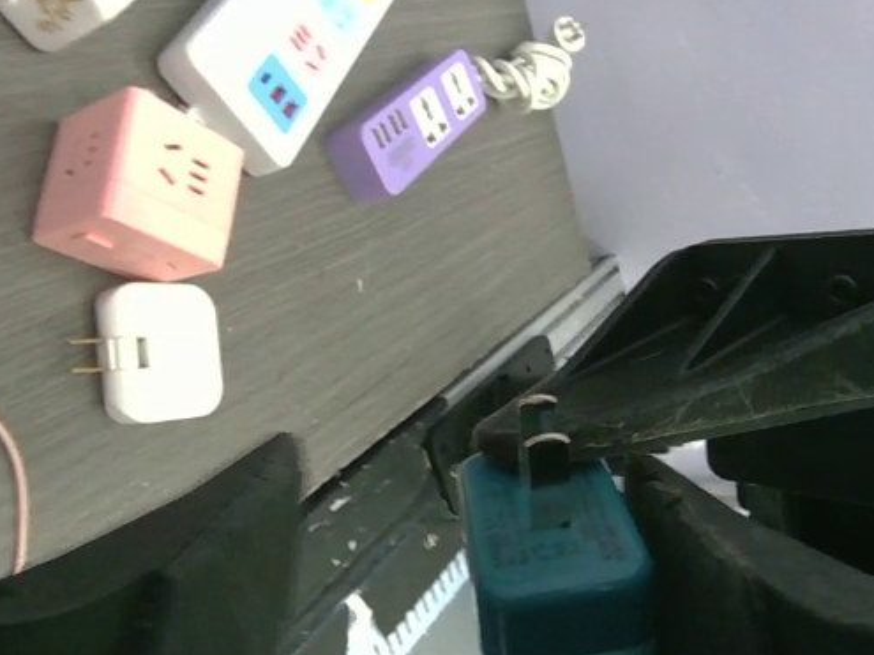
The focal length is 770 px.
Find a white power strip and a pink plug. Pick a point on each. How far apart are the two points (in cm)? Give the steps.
White power strip: at (255, 64), depth ≈ 39.9 cm
Pink plug: at (147, 170), depth ≈ 30.8 cm
Gap across the image ≈ 8.0 cm
Depth gap = 39.9 - 30.8 = 9.1 cm
Distance = √(gap across the image² + depth gap²) = √(8.0² + 9.1²) = 12.1 cm
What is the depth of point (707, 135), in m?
0.76
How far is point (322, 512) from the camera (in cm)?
45.4
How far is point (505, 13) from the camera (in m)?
0.69
